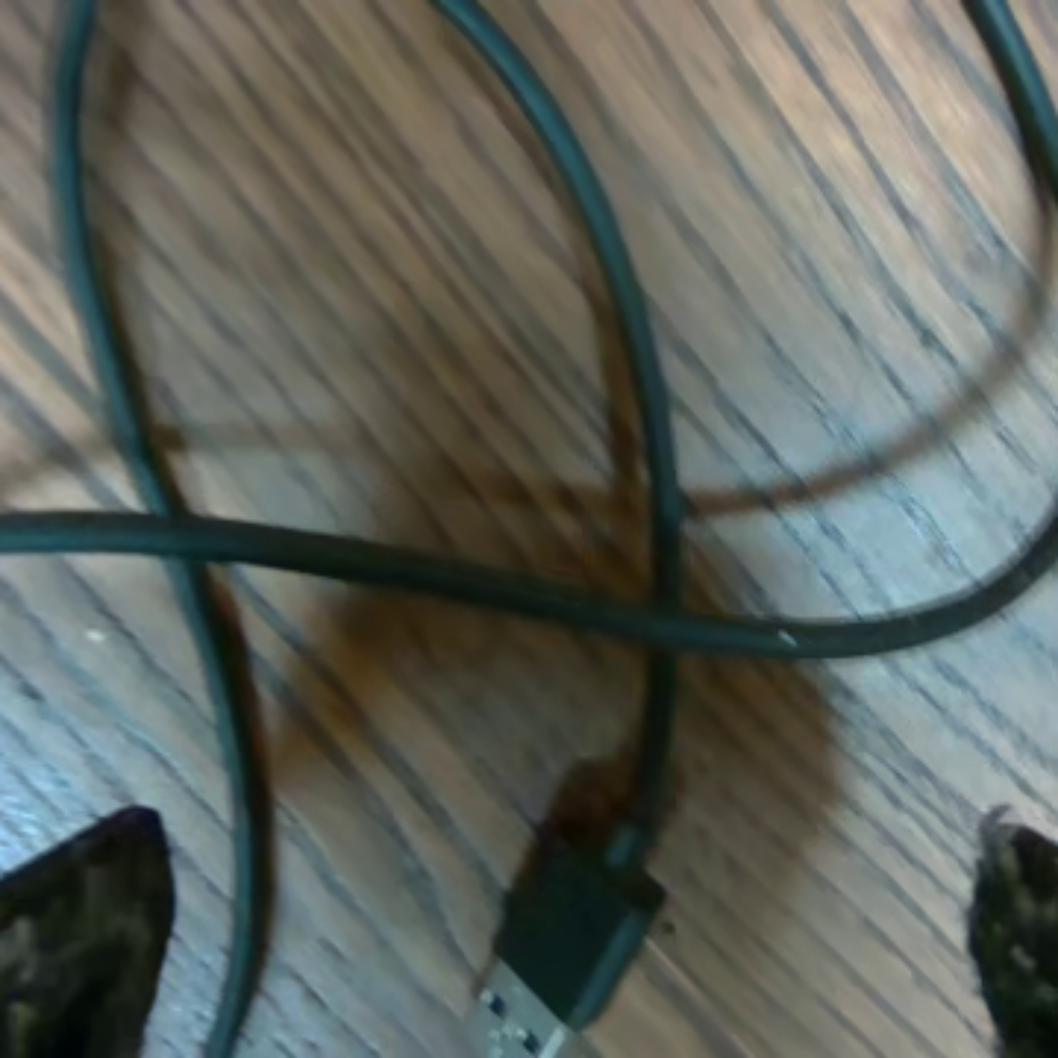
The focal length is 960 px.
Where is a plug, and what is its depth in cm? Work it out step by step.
Pixel: (586, 900)
Opposite edges: (501, 930), (614, 987)
Size in the image = sqrt((614 - 501)**2 + (987 - 930)**2) = 127 px
Real size ~ 1.5 cm
Depth = focal length * real size / size in the image = 960 * 1.5 / 127 = 11.3 cm
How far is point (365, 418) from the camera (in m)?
0.108
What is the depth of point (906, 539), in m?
0.115
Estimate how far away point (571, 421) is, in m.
0.110
